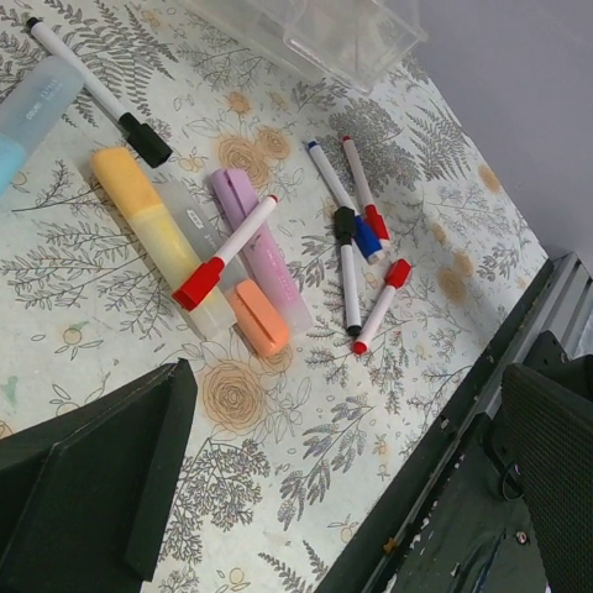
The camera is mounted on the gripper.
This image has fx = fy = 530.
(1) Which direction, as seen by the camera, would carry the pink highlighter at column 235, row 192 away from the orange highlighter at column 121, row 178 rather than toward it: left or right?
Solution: Right.
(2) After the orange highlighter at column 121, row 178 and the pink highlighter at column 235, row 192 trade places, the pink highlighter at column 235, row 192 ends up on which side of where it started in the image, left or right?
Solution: Left.
